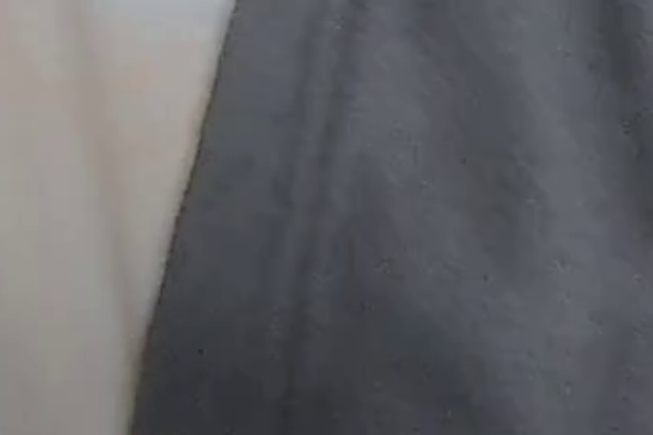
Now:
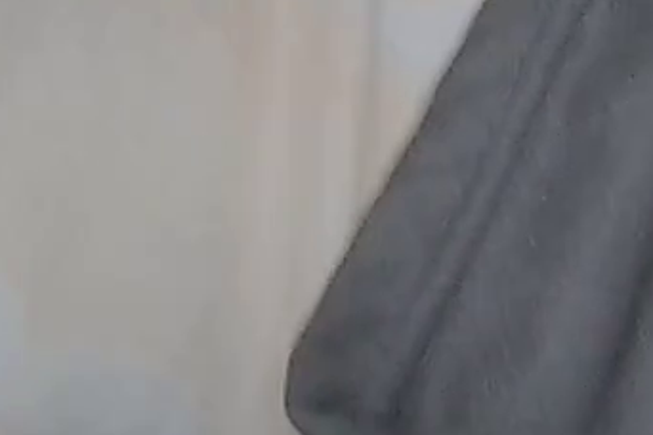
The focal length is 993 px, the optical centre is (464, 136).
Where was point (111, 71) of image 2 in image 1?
out of view
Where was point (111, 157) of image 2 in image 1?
out of view
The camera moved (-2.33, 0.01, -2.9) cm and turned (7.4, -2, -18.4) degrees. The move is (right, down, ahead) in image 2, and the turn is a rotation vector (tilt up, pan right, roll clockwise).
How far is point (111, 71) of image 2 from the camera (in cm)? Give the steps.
Match in image 1: out of view, so can't triangulate
Depth ≈ 12.6 cm
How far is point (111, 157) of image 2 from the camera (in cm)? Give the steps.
Match in image 1: out of view, so can't triangulate
Depth ≈ 12.2 cm
